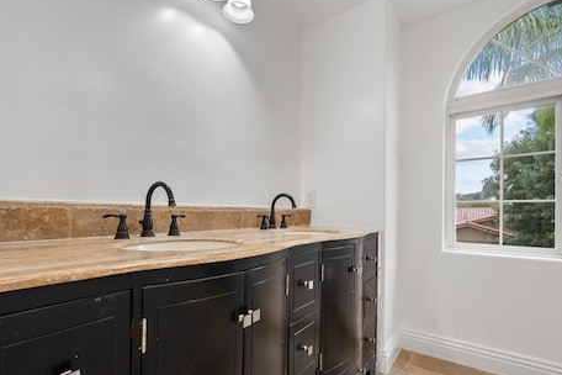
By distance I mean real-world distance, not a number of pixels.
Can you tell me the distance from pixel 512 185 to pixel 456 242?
20.5 inches

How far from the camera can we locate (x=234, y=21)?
1.67 metres

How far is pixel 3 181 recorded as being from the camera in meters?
0.91

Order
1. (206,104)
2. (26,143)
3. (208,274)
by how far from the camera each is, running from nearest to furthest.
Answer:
(208,274), (26,143), (206,104)

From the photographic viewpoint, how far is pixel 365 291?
67.5 inches

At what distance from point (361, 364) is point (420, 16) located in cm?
244

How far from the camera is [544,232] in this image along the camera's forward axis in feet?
6.84

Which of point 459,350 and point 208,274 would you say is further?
point 459,350

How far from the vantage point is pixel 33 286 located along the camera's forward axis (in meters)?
0.47

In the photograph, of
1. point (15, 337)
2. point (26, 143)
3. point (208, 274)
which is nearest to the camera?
point (15, 337)

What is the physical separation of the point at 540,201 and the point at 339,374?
1750mm

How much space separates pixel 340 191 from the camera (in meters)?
2.18

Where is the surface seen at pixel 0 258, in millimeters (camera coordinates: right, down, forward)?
(-667, 169, 638)

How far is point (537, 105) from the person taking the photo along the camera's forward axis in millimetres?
2175

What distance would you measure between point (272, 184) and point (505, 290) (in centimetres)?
168

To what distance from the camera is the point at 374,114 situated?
6.77 ft

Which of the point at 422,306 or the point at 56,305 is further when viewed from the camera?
the point at 422,306

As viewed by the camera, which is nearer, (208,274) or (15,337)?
(15,337)

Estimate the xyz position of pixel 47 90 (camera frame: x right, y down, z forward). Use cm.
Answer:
(-85, -35, 103)

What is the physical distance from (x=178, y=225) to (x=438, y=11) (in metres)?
2.37

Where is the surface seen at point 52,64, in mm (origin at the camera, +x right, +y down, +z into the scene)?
(-843, -446, 1050)

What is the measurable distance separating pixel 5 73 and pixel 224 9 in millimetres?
1087

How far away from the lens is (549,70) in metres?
2.14
